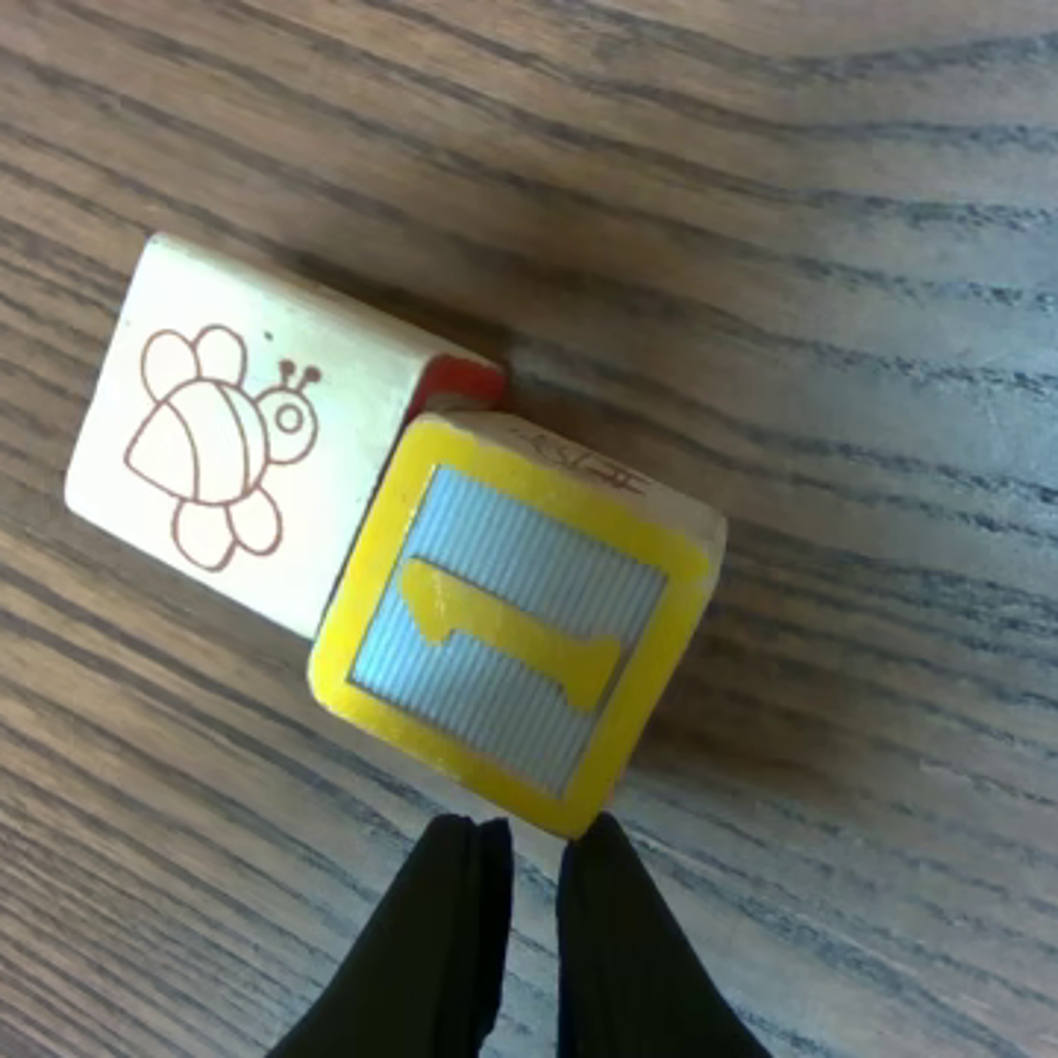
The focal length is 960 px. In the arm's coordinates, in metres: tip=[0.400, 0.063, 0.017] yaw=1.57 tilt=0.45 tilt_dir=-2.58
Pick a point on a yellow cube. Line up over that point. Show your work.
Yellow cube: at (512, 624)
Spot straight below the gripper: (538, 792)
Offset right in the picture ≈ 0.004 m
Offset up in the picture ≈ 0.027 m
Picture right, in the arm's axes = (cos(yaw), sin(yaw)) = (cos(1.57), sin(1.57)) = (0.001, 1.000)
Picture up, in the arm's axes = (-sin(yaw), cos(yaw)) = (-1.000, 0.001)
Move = offset right · picture right + offset up · picture up = 0.004 · (0.001, 1.000) + 0.027 · (-1.000, 0.001) = (-0.027, 0.004) m
Goal = tip + move = (0.400, 0.063) + (-0.027, 0.004) = (0.373, 0.067) m
Distance to move = √((-0.027)² + 0.004²) = 0.027 m
Lined up already (within 0.02 m)? 0.027 ≥ 0.02, so no
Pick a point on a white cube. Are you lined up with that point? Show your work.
White cube: at (210, 442)
Spot straight below the gripper: (538, 792)
Offset right in the picture ≈ -0.026 m
Offset up in the picture ≈ 0.042 m
Picture right, in the arm's axes = (cos(yaw), sin(yaw)) = (cos(1.57), sin(1.57)) = (0.001, 1.000)
Picture up, in the arm's axes = (-sin(yaw), cos(yaw)) = (-1.000, 0.001)
Move = offset right · picture right + offset up · picture up = -0.026 · (0.001, 1.000) + 0.042 · (-1.000, 0.001) = (-0.042, -0.026) m
Goal = tip + move = (0.400, 0.063) + (-0.042, -0.026) = (0.358, 0.037) m
Distance to move = √((-0.042)² + (-0.026)²) = 0.049 m
Lined up (within 0.02 m)? 0.049 ≥ 0.02, so no
